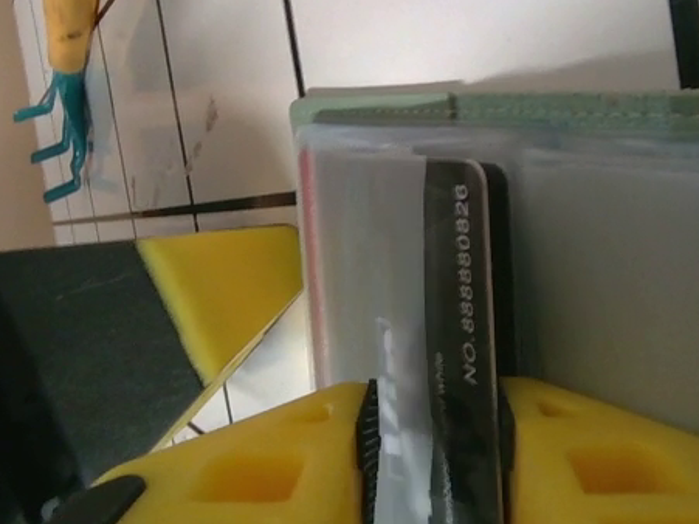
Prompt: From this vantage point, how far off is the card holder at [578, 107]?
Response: 0.087 metres

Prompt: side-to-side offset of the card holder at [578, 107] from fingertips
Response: Right by 0.020 metres

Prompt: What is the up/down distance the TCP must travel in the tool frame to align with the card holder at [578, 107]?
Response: Up by 0.044 metres

